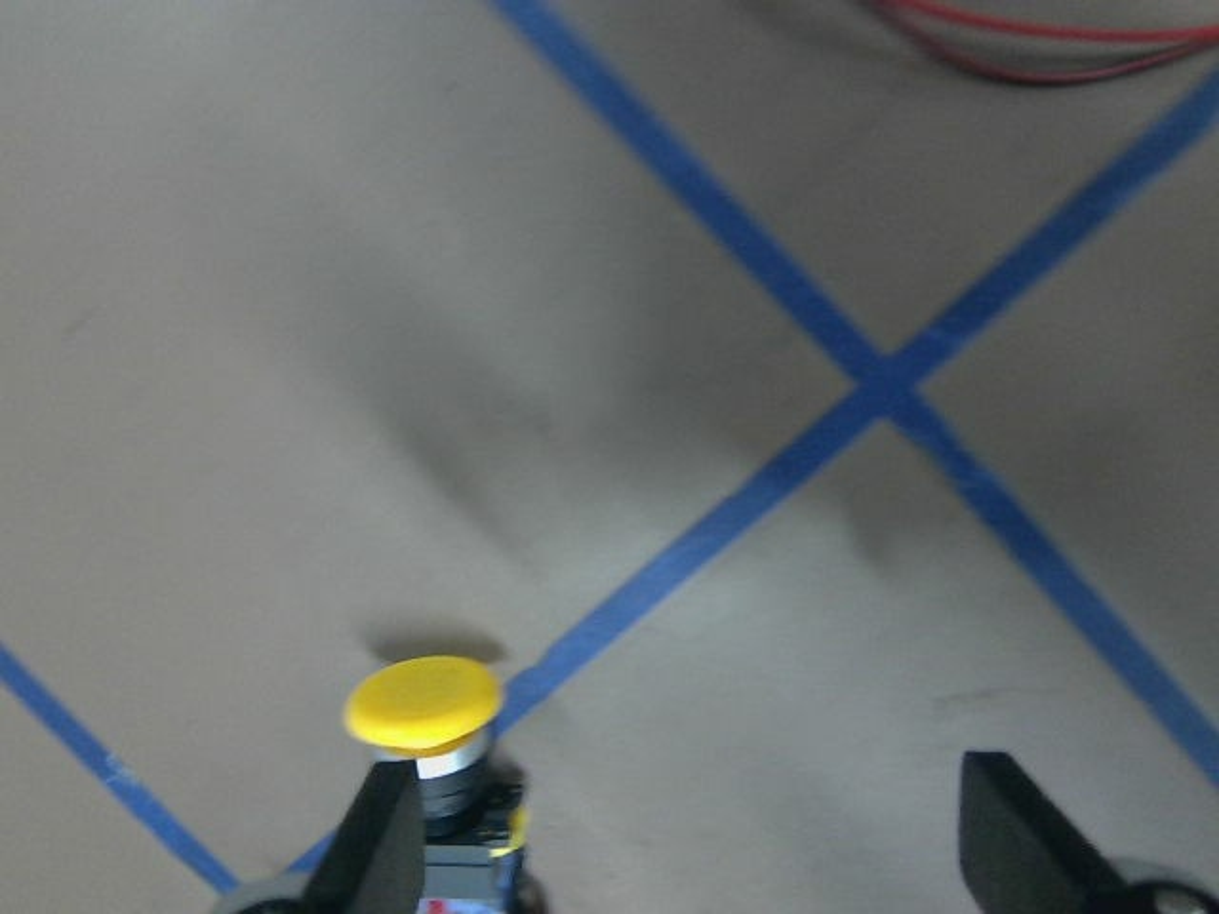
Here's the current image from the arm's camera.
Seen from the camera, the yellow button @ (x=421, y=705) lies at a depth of 21.7cm.
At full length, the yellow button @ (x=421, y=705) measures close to 3.8cm.
